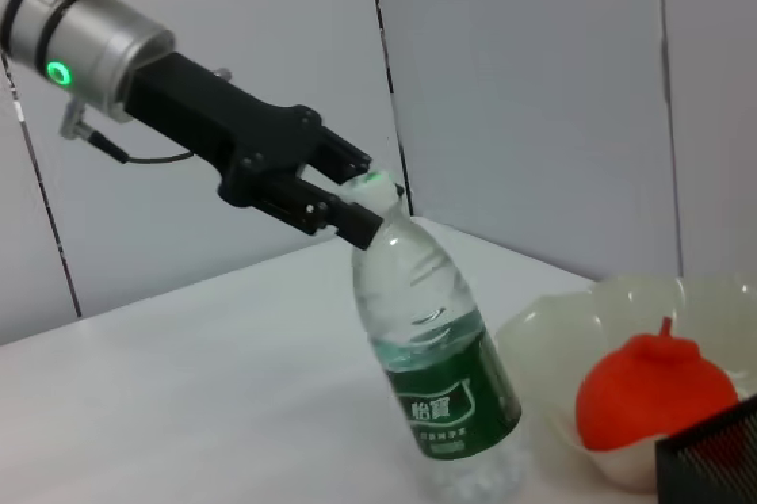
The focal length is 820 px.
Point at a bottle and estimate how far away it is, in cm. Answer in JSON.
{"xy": [429, 340], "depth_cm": 42.1}
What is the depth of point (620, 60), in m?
0.62
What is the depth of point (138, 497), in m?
0.53
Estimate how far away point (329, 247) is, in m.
0.94
